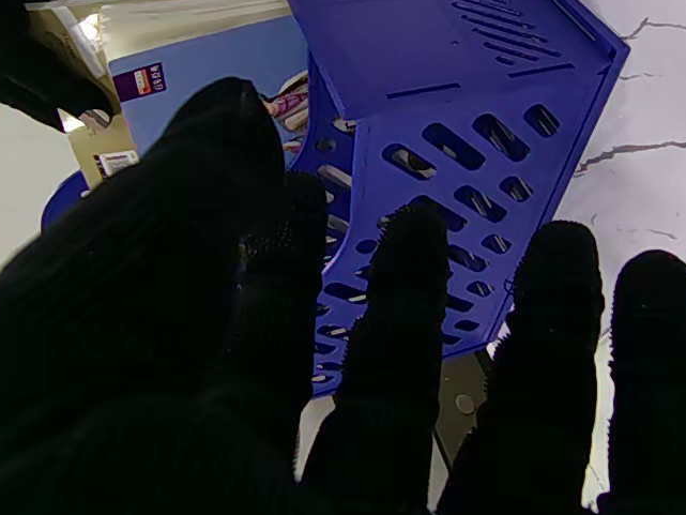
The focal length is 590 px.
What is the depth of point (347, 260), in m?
0.30
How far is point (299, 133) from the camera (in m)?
0.35
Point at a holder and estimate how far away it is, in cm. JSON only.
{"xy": [447, 42], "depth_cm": 25.6}
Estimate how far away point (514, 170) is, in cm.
28.8
